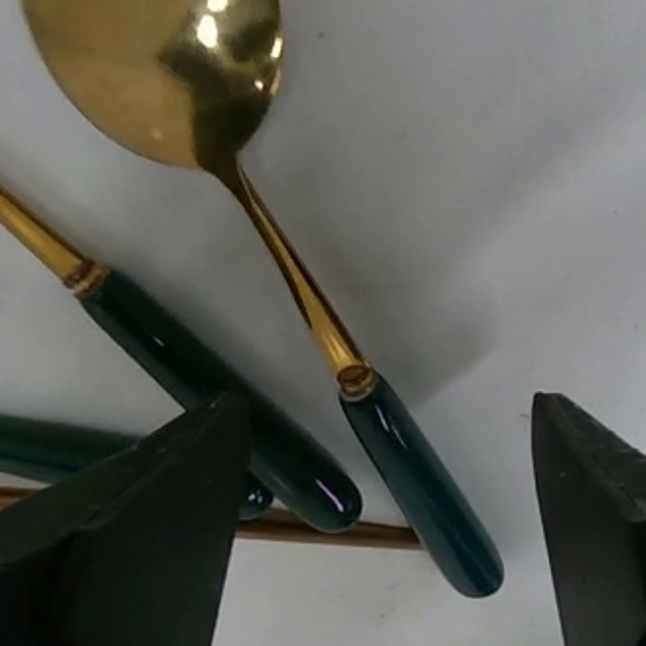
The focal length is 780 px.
Suppose a lens blur is added that grows stronger with distance from the camera. Which of the big gold spoon at pixel (153, 8) or the thin copper rod at pixel (370, 536) would be more blurred?
The thin copper rod

Which way, right or left, should the view swing so the shot moves off the big gold spoon at pixel (153, 8) and onto the thin copper rod at pixel (370, 536)?
Right

If a robot used the big gold spoon at pixel (153, 8)'s position as its estimate of where the thin copper rod at pixel (370, 536) is, which way would that estimate be off in the image, left or right?
Left

Suppose you list the objects from nearest to farthest relative to the camera. Is the thin copper rod at pixel (370, 536) listed later than the big gold spoon at pixel (153, 8)?
Yes

